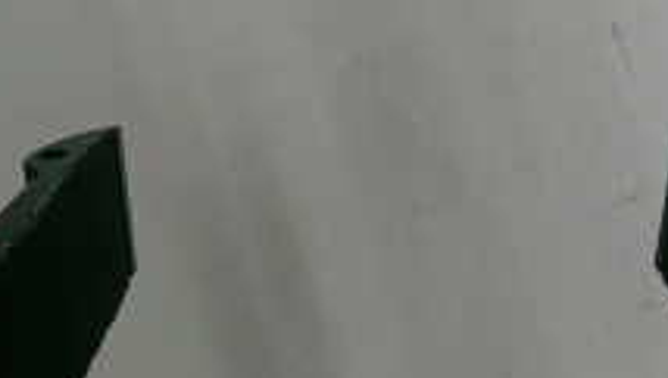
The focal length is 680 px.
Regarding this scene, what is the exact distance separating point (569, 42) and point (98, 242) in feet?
0.45

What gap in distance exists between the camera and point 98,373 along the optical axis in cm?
16.6

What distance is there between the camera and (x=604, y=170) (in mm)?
181

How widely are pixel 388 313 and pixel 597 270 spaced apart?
5.7 centimetres

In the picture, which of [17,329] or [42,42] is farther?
[42,42]

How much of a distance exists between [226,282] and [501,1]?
102 mm

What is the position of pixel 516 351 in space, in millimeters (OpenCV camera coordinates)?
(47, 41, 178)

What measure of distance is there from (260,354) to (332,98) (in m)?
0.07

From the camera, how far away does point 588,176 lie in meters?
0.18

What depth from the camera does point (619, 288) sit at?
18.2cm

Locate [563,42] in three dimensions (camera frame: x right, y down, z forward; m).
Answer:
(0.062, -0.040, 0.180)

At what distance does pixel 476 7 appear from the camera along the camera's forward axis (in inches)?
6.96

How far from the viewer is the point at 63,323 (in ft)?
0.26

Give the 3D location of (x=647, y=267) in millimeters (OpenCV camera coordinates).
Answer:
(83, 20, 183)

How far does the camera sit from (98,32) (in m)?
0.17

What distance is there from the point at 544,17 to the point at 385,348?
9.6 cm

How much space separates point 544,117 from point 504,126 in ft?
0.04

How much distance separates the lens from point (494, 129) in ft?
0.58

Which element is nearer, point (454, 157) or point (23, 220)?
point (23, 220)

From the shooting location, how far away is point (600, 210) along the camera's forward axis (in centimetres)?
18.1
